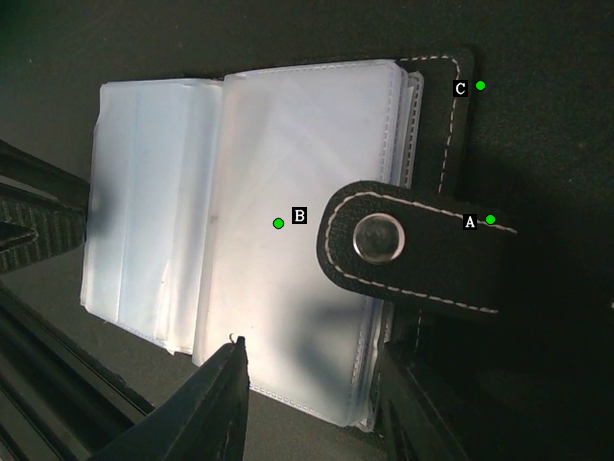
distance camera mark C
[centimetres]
8.9 centimetres.
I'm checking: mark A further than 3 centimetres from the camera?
Yes.
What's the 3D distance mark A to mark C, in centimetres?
3.9 centimetres.
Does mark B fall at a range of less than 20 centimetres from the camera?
Yes.
